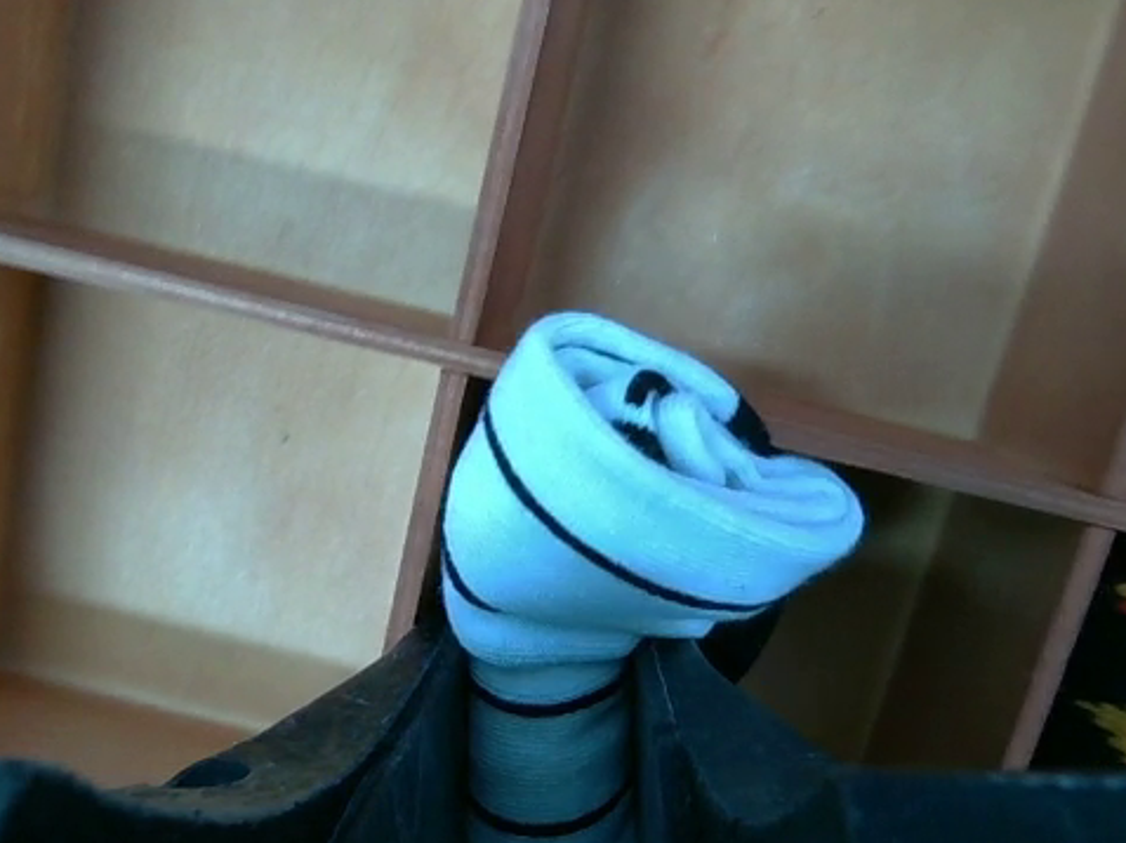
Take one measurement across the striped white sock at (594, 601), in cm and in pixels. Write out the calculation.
Physical size ≈ 6.2 cm
Opposite edges: (470, 817), (722, 380)
Apparent size = √((722 - 470)² + (817 - 380)²) = 504 px
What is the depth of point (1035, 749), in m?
0.144
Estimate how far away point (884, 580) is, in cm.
17.2
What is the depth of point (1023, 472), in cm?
13.1
